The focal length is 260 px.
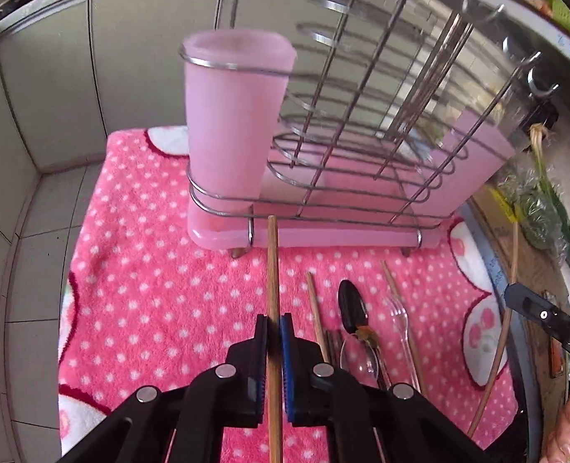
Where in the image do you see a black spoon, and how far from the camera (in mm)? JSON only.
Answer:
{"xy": [352, 308], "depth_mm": 209}

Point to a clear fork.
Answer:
[399,313]

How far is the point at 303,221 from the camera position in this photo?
0.738 feet

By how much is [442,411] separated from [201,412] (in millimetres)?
259

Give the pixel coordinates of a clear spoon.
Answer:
[356, 352]

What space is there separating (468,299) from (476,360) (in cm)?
8.1

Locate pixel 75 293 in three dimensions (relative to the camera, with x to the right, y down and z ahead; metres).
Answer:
(-0.180, 0.048, 0.162)

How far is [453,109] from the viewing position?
354mm

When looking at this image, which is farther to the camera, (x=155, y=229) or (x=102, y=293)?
(x=155, y=229)

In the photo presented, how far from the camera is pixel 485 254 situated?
1.076ft

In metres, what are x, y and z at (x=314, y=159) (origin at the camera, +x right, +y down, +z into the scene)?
(0.033, -0.081, 0.280)

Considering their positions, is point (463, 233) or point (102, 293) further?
point (463, 233)

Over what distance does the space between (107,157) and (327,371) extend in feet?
1.044

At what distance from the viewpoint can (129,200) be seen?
0.749 feet

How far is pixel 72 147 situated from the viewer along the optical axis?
0.711 metres

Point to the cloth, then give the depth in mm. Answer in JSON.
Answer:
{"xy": [152, 292], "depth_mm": 188}

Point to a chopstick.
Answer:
(272, 275)

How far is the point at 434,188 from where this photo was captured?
0.218 m

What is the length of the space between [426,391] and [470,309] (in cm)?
13.4

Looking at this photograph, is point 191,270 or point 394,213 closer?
point 191,270

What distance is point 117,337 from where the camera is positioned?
157 mm

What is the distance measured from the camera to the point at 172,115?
0.804 meters
